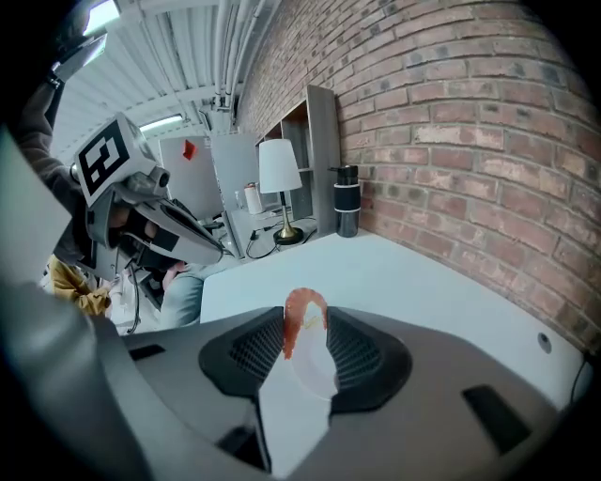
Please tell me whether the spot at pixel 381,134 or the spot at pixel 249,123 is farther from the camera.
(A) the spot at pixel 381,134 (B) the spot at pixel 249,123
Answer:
B
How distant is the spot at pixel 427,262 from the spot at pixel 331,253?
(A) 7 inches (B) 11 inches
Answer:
B
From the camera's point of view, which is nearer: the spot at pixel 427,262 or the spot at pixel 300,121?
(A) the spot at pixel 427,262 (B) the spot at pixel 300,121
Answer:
A
